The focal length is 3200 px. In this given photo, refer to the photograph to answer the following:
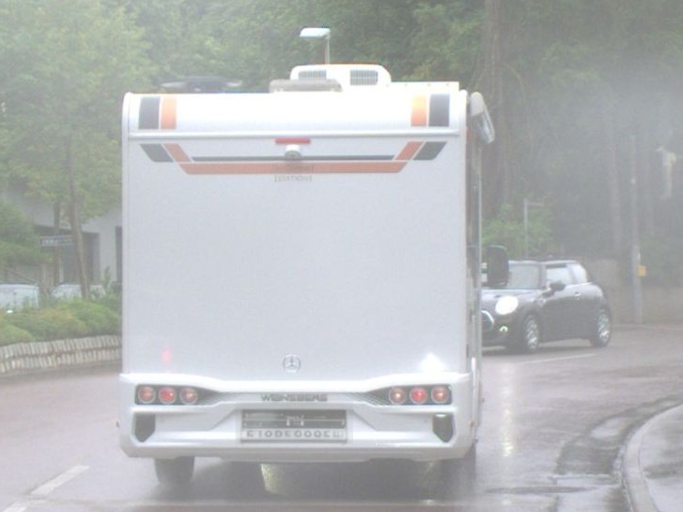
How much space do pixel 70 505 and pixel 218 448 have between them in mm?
1009

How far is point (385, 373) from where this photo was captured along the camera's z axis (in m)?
19.9

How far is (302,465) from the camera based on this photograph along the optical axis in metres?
19.9

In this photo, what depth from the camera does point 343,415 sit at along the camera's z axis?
19.8 metres

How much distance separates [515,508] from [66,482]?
382 centimetres

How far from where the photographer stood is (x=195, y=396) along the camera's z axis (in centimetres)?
1992

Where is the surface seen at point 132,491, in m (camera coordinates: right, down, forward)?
(-1.32, 1.48, 20.17)

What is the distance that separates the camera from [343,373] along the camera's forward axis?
65.3 feet

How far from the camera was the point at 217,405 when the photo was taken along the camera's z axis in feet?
65.1

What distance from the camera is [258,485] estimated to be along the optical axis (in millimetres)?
19908

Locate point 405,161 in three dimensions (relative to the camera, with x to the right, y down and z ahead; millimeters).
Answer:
(400, -585, 19860)

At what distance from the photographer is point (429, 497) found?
65.0 feet

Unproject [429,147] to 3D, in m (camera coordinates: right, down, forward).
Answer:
(0.55, -0.67, 19.82)

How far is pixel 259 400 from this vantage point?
19845 mm
